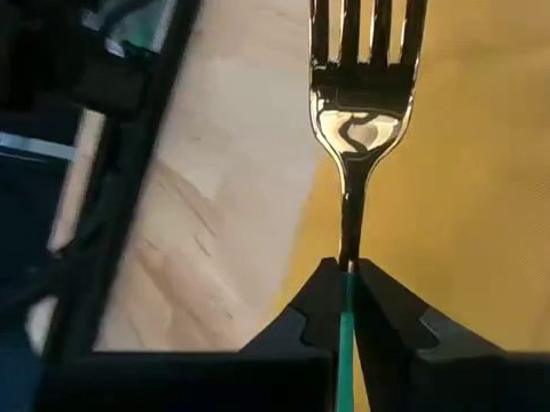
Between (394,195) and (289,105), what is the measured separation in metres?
0.086

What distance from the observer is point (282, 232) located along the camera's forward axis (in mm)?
202

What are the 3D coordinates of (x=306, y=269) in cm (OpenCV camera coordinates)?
(1.6, 3.2, 18.7)

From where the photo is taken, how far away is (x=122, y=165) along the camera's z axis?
33.5cm

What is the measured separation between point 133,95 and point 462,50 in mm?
249

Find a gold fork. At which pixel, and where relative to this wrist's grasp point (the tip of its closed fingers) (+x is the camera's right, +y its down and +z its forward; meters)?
(358,104), offset (0.001, -0.046, -0.012)

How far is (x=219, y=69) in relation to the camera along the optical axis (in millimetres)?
263

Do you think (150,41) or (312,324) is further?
(150,41)

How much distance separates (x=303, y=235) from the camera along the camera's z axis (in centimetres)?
19.1

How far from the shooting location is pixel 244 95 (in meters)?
0.239

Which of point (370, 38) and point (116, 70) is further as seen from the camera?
point (116, 70)

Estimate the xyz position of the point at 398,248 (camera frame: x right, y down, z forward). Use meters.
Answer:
(0.051, 0.018, 0.148)

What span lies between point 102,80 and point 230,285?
0.186 meters

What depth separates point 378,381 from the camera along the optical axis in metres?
0.073

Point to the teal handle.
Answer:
[346,332]

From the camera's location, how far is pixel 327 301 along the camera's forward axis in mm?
75

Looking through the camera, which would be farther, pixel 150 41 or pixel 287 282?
pixel 150 41

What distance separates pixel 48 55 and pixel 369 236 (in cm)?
25.2

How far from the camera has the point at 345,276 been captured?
9.1 cm
